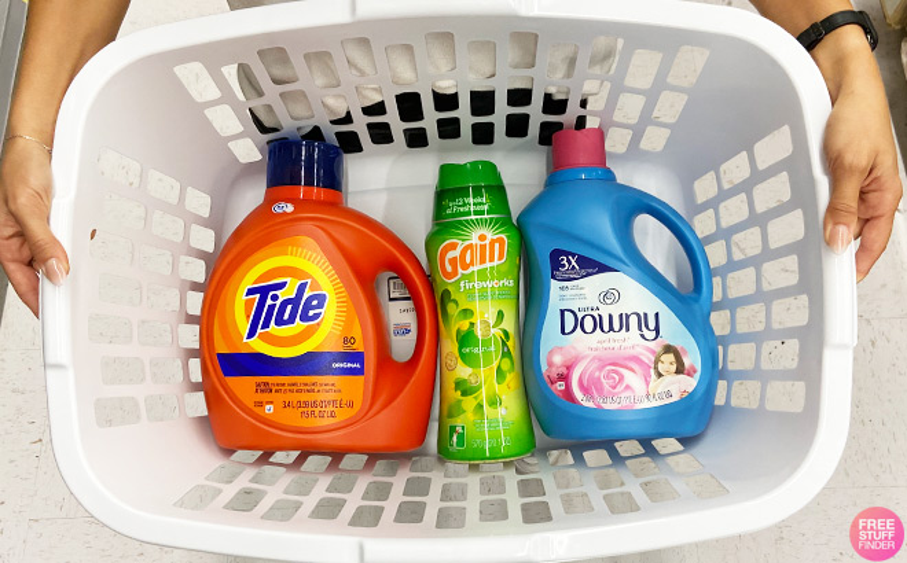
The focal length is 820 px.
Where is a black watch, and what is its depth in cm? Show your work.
Location: (836, 24)
Opposite edges: (797, 36), (871, 22)
Apparent span = √((871 − 797)² + (36 − 22)²) = 75 px
Physical span ≈ 5.9 cm
Depth = focal length × physical span / apparent span = 820 × 5.9 / 75 = 64.5 cm
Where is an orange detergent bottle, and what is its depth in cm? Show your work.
Location: (314, 322)
Opposite edges: (292, 140), (327, 451)
Apparent span = √((327 − 292)² + (451 − 140)²) = 313 px
Physical span ≈ 27.7 cm
Depth = focal length × physical span / apparent span = 820 × 27.7 / 313 = 72.6 cm
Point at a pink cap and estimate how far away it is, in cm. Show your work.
Location: (577, 148)
Opposite edges: (551, 150), (603, 146)
Apparent span = √((603 − 551)² + (150 − 146)²) = 52 px
Physical span ≈ 4.8 cm
Depth = focal length × physical span / apparent span = 820 × 4.8 / 52 = 75.7 cm
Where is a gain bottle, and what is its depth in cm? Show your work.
Location: (477, 317)
Opposite edges: (469, 164), (485, 460)
Apparent span = √((485 − 469)² + (460 − 164)²) = 296 px
Physical span ≈ 26.9 cm
Depth = focal length × physical span / apparent span = 820 × 26.9 / 296 = 74.5 cm
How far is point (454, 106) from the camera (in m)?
0.749
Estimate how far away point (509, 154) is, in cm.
81.5
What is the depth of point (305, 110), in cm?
74.2
